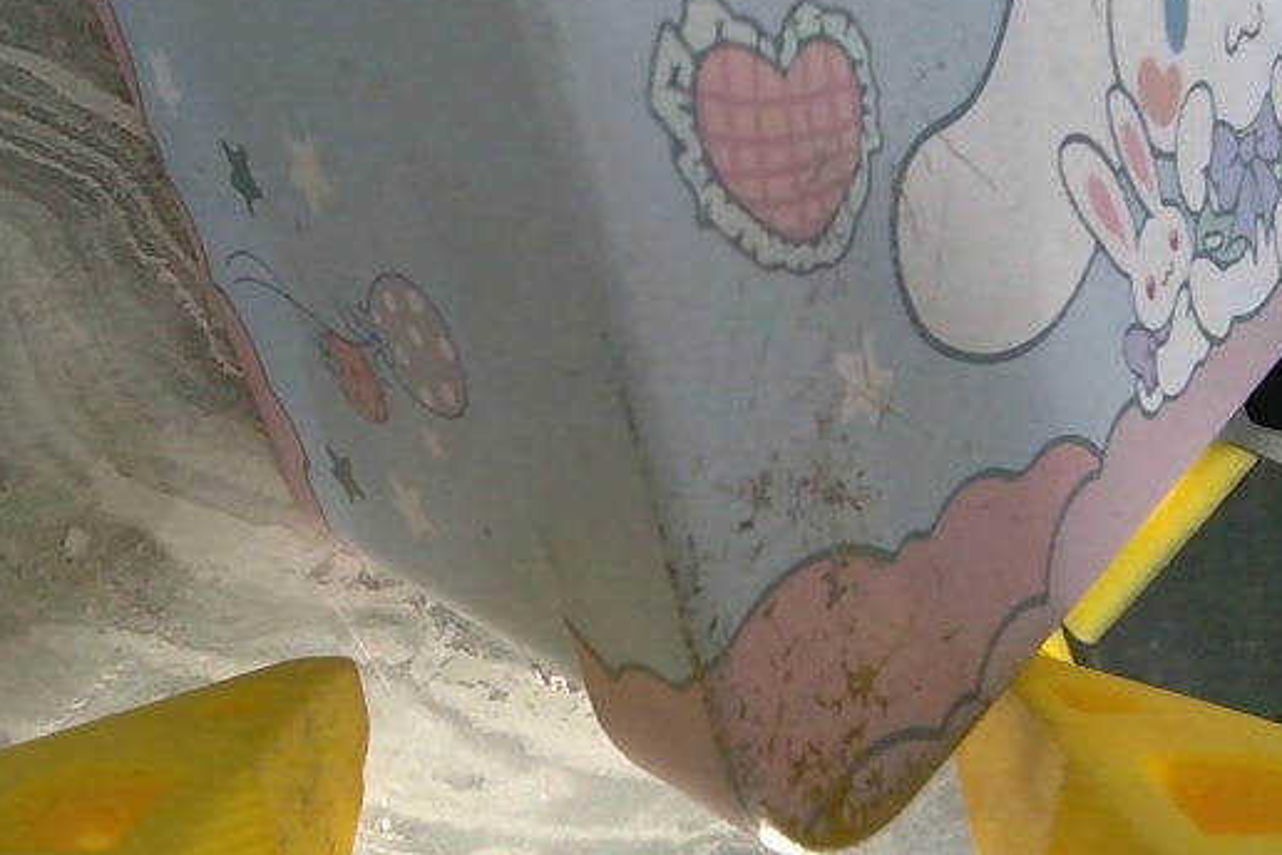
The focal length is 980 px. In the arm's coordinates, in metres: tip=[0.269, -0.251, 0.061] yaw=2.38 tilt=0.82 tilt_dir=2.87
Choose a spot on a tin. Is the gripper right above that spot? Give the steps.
Tin: pixel (833, 488)
Going straight down, the gripper lands at: (657, 709)
Gap right in the picture: about -0.003 m
Gap up in the picture: about 0.026 m
Picture right, in the arm's axes = (cos(yaw), sin(yaw)) = (cos(2.38), sin(2.38)) = (-0.724, 0.690)
Picture up, in the arm's axes = (-sin(yaw), cos(yaw)) = (-0.690, -0.724)
Move = gap right * picture right + gap up * picture up = -0.003 * (-0.724, 0.690) + 0.026 * (-0.690, -0.724) = (-0.016, -0.021) m
Goal = tip + move = (0.269, -0.251) + (-0.016, -0.021) = (0.253, -0.272) m
Distance to move = sqrt((-0.016)^2 + (-0.021)^2) = 0.026 m
Lined up (within 0.02 m)? 0.026 >= 0.02, so no
